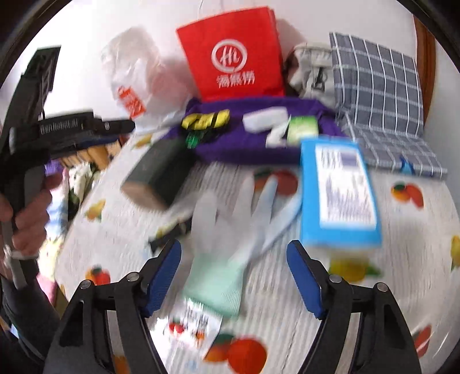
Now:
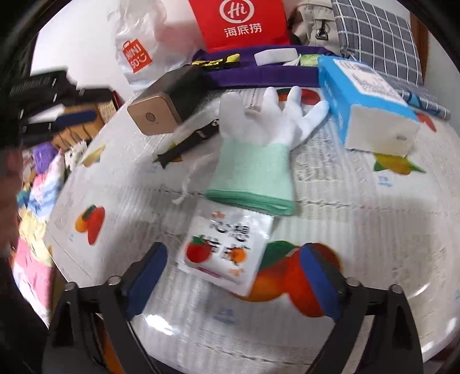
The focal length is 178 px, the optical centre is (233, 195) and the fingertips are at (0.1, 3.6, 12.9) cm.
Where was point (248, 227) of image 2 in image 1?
[207, 320]
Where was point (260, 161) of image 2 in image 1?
[220, 278]
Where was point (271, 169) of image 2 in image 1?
[226, 286]
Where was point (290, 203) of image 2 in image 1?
[235, 313]
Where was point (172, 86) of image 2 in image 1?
[156, 172]
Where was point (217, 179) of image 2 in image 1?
[189, 285]
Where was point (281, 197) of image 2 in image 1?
[229, 309]
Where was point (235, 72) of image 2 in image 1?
[219, 149]
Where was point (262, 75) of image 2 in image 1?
[244, 154]
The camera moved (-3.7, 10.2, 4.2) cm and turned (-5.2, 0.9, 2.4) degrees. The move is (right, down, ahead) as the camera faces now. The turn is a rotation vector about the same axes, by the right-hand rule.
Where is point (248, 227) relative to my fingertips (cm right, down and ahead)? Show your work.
Match in image 1: (207, 320)
Lens distortion: too large to triangulate
Estimated depth ≈ 13.4 cm
Right of the camera = (x - centre x) × depth / focal length = (248 - 233) × 13.4 / 178 = 1.1 cm
Down from the camera = (y - centre y) × depth / focal length = (227 - 195) × 13.4 / 178 = 2.4 cm
Offset = (right, down, depth) - fingertips = (1.1, 2.4, 13.4) - (0.1, 3.6, 12.9) = (1.0, -1.2, 0.5) cm
Between the fingers? maybe
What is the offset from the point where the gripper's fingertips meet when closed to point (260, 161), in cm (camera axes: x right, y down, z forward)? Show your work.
Match in image 1: (220, 278)
Lens distortion: too large to triangulate
Estimated depth ≈ 14.4 cm
Right of the camera = (x - centre x) × depth / focal length = (260 - 233) × 14.4 / 178 = 2.2 cm
Down from the camera = (y - centre y) × depth / focal length = (161 - 195) × 14.4 / 178 = -2.8 cm
Offset = (right, down, depth) - fingertips = (2.2, -2.8, 14.4) - (0.1, 3.6, 12.9) = (2.1, -6.4, 1.5) cm
Between the fingers? no
